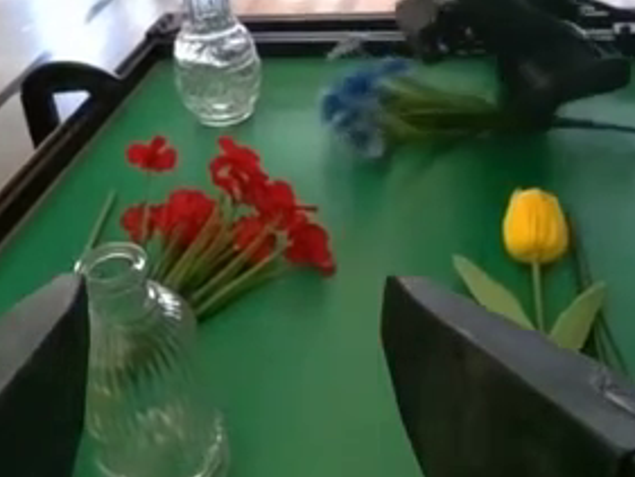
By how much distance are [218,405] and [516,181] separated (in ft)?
0.888

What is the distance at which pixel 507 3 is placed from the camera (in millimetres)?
456

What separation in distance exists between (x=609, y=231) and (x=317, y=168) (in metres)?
0.198

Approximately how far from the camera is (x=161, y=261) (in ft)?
1.486

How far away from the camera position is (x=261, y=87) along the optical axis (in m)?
0.689

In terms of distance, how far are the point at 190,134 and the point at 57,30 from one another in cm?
284.0

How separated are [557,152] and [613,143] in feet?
0.135

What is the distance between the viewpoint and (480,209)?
1.702ft

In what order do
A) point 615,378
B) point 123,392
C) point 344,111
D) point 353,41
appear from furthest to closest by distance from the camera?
point 353,41, point 344,111, point 123,392, point 615,378

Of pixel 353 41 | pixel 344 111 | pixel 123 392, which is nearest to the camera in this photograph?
pixel 123 392

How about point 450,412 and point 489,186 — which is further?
point 489,186

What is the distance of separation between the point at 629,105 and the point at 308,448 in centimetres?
39.7

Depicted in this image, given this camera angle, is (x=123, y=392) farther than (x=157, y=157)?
No

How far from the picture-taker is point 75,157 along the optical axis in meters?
0.606

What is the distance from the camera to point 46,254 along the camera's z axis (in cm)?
50.1

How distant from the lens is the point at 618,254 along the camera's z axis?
0.475 m

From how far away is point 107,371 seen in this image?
29.7 cm

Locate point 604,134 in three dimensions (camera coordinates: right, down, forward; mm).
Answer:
(204, -78, 582)

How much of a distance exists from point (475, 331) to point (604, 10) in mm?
687

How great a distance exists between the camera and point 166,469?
327 mm

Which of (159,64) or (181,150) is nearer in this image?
(181,150)

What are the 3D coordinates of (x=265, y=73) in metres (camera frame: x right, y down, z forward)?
(-0.052, -0.161, 0.711)

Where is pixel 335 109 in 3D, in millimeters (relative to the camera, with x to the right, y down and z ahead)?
(12, -100, 578)
